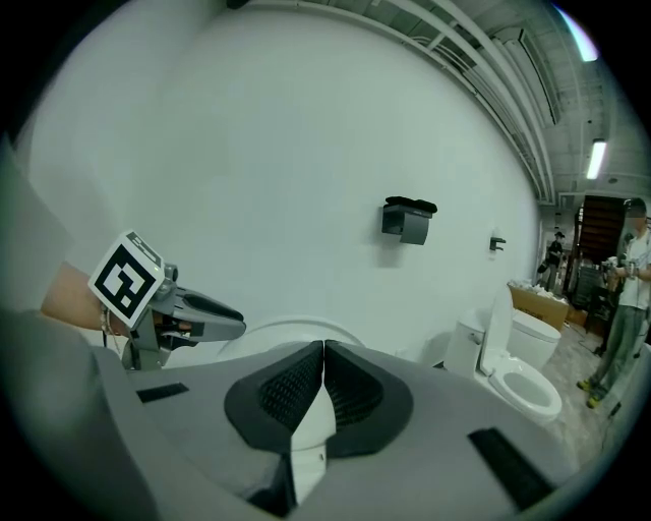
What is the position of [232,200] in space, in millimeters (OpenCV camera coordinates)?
(-300, -199, 429)

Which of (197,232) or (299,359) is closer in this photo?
(299,359)

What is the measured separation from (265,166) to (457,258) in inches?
41.40

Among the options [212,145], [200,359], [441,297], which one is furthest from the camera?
[441,297]

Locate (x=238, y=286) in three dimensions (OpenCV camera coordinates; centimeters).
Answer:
(-29.8, 8.0, 48.0)

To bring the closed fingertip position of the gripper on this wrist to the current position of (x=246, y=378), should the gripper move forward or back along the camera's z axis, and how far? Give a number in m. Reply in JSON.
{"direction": "back", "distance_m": 0.052}

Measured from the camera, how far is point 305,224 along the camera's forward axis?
1.652 feet

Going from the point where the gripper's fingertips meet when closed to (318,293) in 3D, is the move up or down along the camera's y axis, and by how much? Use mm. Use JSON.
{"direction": "down", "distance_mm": 60}

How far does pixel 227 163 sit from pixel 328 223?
39.8 centimetres

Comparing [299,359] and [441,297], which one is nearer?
[299,359]

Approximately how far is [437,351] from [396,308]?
645mm

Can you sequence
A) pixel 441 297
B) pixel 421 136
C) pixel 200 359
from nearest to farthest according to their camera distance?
1. pixel 200 359
2. pixel 421 136
3. pixel 441 297

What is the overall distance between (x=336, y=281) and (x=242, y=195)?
1.433 feet

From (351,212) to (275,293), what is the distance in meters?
0.397

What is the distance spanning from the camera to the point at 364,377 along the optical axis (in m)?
0.064

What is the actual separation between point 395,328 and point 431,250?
1.381 feet

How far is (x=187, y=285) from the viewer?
0.429 metres

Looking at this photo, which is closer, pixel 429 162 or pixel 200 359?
pixel 200 359

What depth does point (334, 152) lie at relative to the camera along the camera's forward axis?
481 mm

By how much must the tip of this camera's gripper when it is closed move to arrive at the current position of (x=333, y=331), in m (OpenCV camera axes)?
(0.020, 0.073, 0.163)

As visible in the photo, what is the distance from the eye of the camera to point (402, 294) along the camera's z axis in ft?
2.164

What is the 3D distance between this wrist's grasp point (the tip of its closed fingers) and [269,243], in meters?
0.434

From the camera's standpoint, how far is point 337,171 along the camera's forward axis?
0.497 meters

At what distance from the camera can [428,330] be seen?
0.768 meters

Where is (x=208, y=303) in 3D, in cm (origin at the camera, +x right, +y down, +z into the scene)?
(-18.1, 6.2, 19.7)

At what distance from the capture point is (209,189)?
0.400 m

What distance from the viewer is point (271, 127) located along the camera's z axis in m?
0.409
